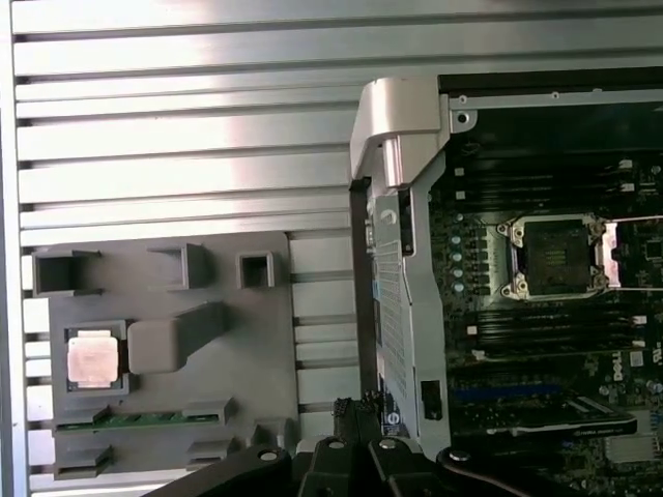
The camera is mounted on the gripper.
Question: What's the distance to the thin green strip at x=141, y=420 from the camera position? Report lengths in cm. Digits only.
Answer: 34.7

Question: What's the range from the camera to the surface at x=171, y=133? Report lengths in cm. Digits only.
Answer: 38.0

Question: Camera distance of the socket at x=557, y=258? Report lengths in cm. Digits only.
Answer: 36.2

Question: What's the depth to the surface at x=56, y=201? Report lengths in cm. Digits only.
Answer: 37.7

